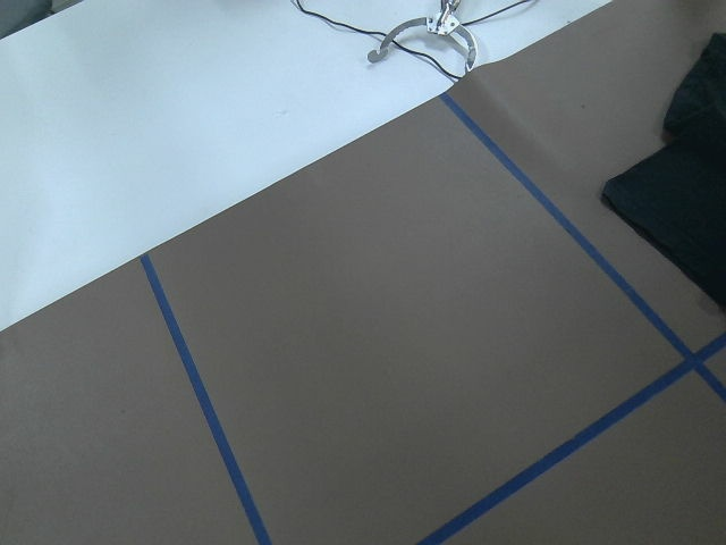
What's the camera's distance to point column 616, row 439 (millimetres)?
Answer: Roughly 452 millimetres.
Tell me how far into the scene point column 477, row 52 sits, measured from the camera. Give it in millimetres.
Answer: Roughly 820 millimetres.
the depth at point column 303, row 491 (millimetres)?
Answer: Roughly 463 millimetres.
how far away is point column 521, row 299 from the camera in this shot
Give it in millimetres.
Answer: Roughly 519 millimetres.
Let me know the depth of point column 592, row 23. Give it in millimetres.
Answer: Roughly 675 millimetres.
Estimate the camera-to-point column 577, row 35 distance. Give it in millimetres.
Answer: Roughly 668 millimetres.
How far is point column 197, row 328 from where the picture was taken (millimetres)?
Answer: Roughly 546 millimetres.
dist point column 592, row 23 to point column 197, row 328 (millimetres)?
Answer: Roughly 613 millimetres.
